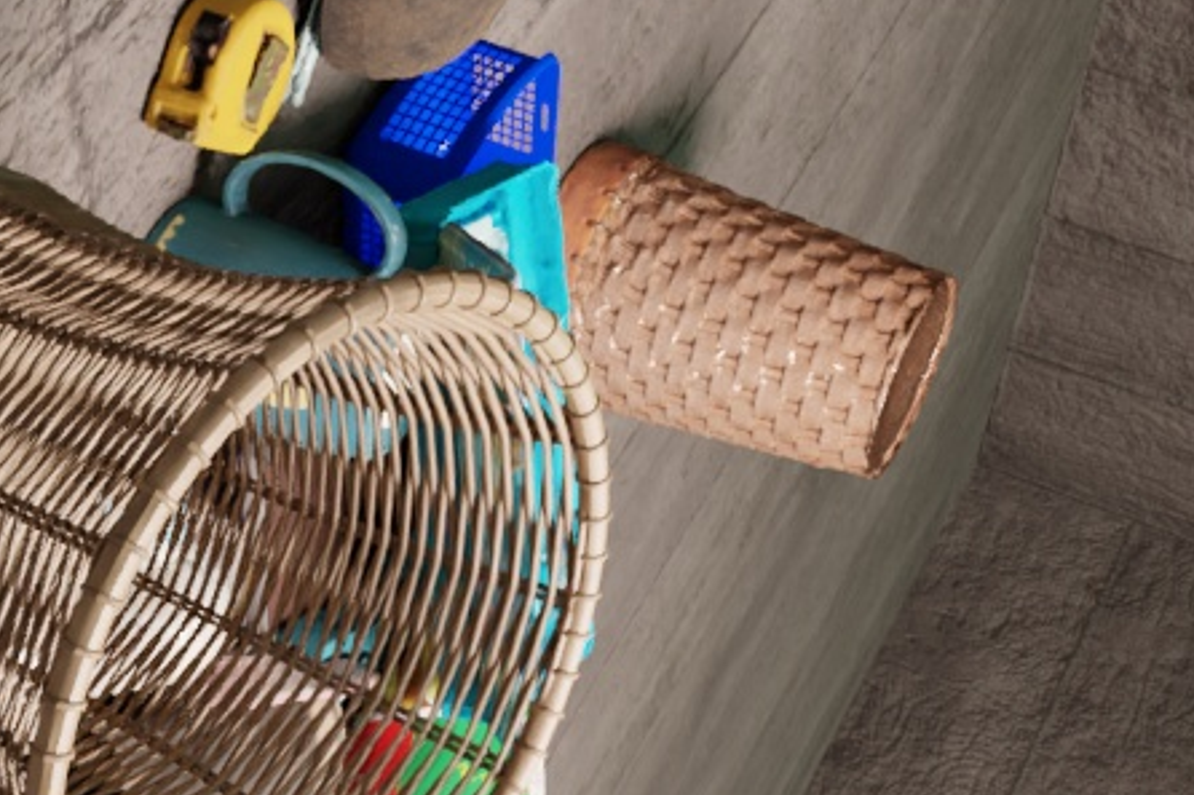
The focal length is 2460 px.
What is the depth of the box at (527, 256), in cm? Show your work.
Edge pixels: (456, 179), (498, 754)
Physical size ≈ 23.5 cm
Apparent size = √((498 - 456)² + (754 - 179)²) = 577 px
Distance = focal length · physical size / apparent size = 2460 · 23.5 / 577 = 100.2 cm
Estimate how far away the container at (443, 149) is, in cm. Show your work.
Edge pixels: (342, 210), (560, 95)
Physical size ≈ 10.9 cm
Apparent size = √((560 - 342)² + (210 - 95)²) = 246 px
Distance = focal length · physical size / apparent size = 2460 · 10.9 / 246 = 109.0 cm
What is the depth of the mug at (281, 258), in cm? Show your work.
Edge pixels: (296, 150), (296, 443)
Physical size ≈ 11.2 cm
Apparent size = 443 - 150 = 293 px
Distance = focal length · physical size / apparent size = 2460 · 11.2 / 293 = 94.0 cm
